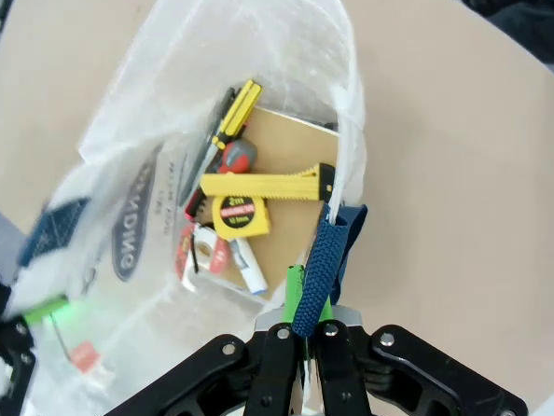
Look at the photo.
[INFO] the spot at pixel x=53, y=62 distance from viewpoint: 0.407 m.
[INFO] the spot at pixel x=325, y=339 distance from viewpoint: 0.105 m.
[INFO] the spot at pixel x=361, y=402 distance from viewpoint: 0.074 m.
